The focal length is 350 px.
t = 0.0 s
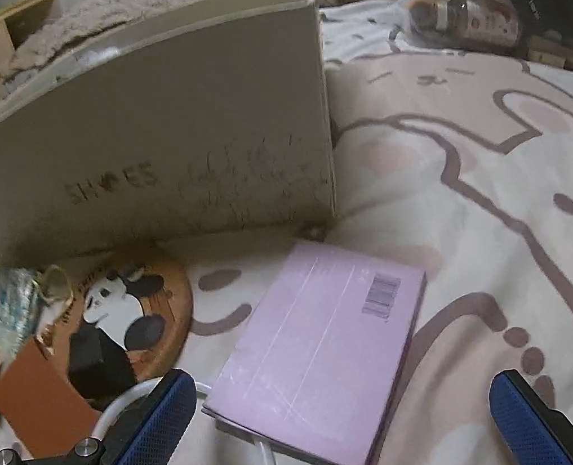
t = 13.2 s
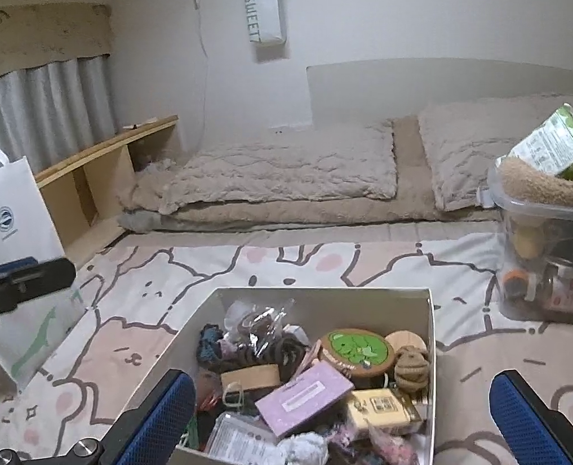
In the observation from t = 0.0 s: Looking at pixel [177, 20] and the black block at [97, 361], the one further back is pixel [177, 20].
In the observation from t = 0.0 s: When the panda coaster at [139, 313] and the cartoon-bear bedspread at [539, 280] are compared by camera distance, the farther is the panda coaster.
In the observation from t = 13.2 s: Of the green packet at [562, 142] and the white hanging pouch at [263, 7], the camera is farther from the white hanging pouch.
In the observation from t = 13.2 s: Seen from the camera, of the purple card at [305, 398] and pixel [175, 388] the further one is the purple card at [305, 398].
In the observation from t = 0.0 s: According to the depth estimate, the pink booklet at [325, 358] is 0.133 metres from the camera.
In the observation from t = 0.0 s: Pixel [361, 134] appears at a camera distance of 0.248 metres.
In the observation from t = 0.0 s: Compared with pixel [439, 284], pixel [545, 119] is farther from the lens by 0.094 metres.
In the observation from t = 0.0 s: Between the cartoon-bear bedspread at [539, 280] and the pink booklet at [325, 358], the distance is 0.112 metres.
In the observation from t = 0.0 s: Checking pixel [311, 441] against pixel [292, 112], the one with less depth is pixel [311, 441].
